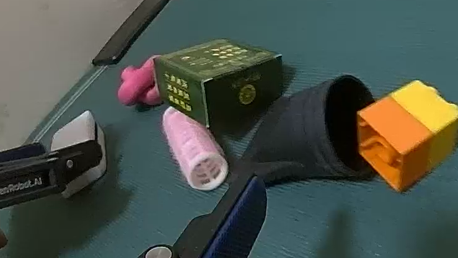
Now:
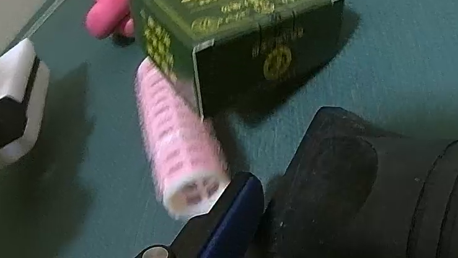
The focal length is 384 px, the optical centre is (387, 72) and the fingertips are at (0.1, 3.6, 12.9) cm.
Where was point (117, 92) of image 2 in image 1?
[144, 137]
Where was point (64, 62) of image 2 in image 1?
[102, 123]
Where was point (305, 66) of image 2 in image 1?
[265, 97]
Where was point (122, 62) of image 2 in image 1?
[145, 119]
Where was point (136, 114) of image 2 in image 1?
[164, 141]
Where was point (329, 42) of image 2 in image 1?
[277, 83]
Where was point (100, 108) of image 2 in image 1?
[132, 148]
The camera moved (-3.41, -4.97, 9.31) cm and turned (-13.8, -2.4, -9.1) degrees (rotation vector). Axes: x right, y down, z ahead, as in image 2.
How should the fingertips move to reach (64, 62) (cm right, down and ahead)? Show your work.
Same point in image 1: (102, 123)
Lens distortion: too large to triangulate
Estimated depth ≈ 19.7 cm
Right of the camera ≈ -22.7 cm
Down from the camera ≈ -0.7 cm
Offset = (right, down, depth) - fingertips = (-22.7, -0.7, 19.7) - (0.1, 3.6, 12.9) = (-22.8, -4.3, 6.8) cm
Would closing now pinch that exact spot? no
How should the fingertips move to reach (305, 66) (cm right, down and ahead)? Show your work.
Same point in image 1: (265, 97)
Lens distortion: small
With the camera's turn undone = (265, 97) rotated by (13.8, 2.4, 9.1) degrees = (285, -14)
Disparity in y = -14 - 66 = -80 px
Pixels from centre = -14 - 72 = -86 px
Depth = (focal length · move down - pixels from centre · move ahead) / disparity = (384 · (-4.97) - (-86) · 9.31) / (-80) = (-1908.48 - (-800.66)) / (-80) = -1107.82 / (-80) = 13.8 cm
Right of the camera = (x - centre x) · depth / focal length = (305 - 387) · 13.8 / 384 = -2.9 cm
Down from the camera = (y - centre y) · depth / focal length = (66 - 72) · 13.8 / 384 = -0.2 cm
Offset = (right, down, depth) - fingertips = (-2.9, -0.2, 13.8) - (0.1, 3.6, 12.9) = (-3.0, -3.8, 0.9) cm
Would closing now pinch that exact spot? no
